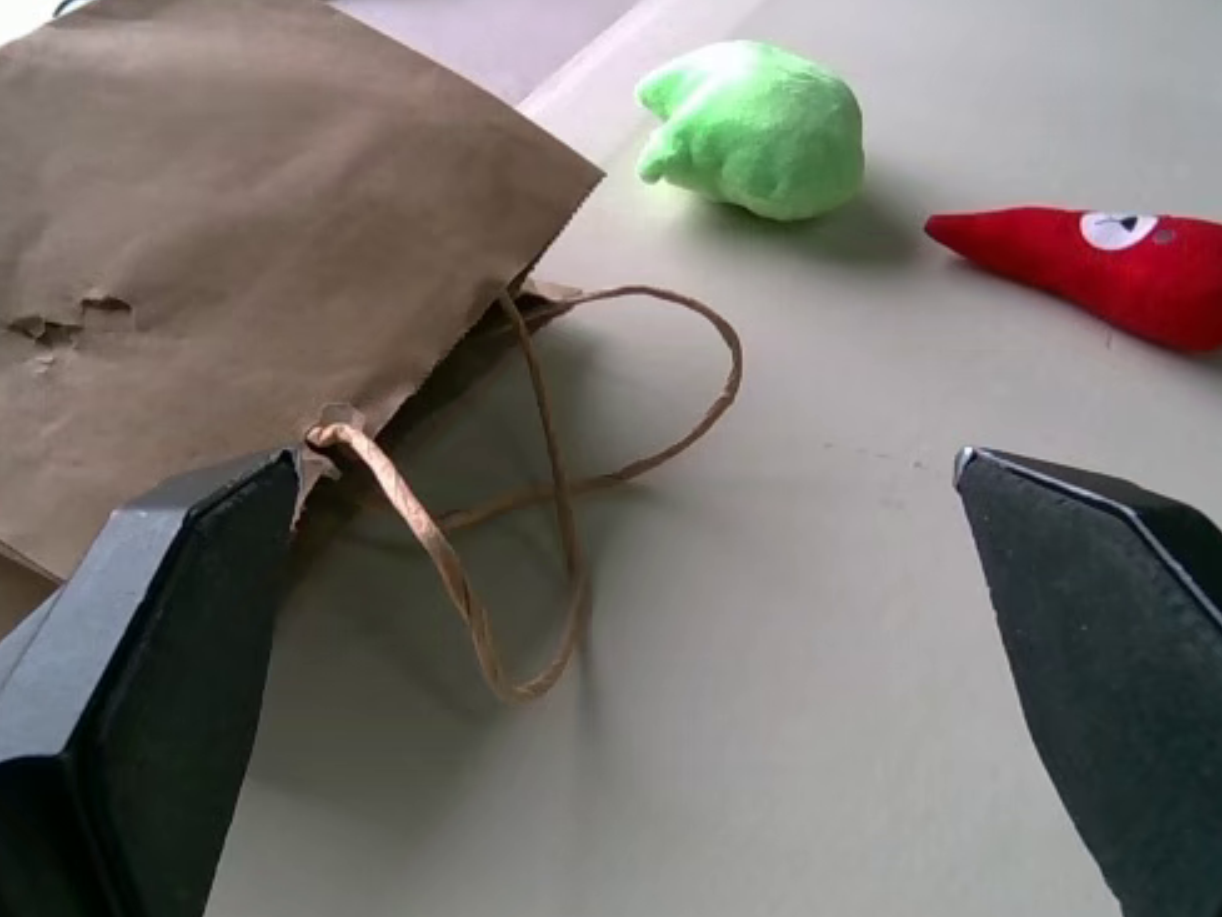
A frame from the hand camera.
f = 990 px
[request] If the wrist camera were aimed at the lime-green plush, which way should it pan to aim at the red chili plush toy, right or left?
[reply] right
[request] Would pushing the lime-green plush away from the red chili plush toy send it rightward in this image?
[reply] no
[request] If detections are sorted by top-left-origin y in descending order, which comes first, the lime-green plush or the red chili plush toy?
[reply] the red chili plush toy
